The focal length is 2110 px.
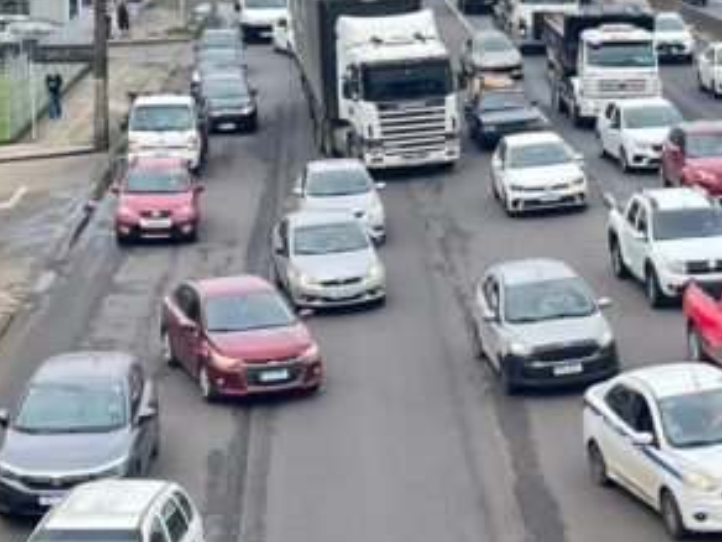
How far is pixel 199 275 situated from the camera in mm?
36455

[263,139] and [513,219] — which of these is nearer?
[513,219]

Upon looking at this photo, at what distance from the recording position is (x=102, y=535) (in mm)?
18594

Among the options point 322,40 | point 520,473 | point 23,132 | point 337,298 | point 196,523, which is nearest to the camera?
point 196,523

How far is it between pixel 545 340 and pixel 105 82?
27324mm

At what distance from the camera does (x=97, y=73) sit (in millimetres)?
52339

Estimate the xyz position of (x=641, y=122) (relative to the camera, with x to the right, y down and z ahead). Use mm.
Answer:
(5922, -3136, 44346)

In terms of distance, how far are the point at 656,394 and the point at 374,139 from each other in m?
23.7

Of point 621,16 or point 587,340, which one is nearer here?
point 587,340

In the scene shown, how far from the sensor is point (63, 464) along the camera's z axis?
22509mm

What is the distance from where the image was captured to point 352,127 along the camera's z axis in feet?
150

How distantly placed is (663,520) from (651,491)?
32 centimetres

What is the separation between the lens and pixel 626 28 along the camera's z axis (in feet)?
169

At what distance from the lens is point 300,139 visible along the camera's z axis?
172ft

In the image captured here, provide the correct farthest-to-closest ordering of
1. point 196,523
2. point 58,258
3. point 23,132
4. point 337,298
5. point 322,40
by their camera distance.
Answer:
point 23,132
point 322,40
point 58,258
point 337,298
point 196,523

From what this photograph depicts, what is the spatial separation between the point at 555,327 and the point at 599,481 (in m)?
4.23

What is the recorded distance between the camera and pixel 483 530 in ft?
70.8

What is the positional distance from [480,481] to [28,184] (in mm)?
27219

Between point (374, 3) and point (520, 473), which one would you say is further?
point (374, 3)

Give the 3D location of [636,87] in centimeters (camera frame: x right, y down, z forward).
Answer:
(663, -441, 5052)

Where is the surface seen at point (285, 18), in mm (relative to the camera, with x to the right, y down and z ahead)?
(-2637, -8856, 74490)

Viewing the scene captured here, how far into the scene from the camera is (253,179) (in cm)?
4681

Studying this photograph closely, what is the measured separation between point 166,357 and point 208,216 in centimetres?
1234
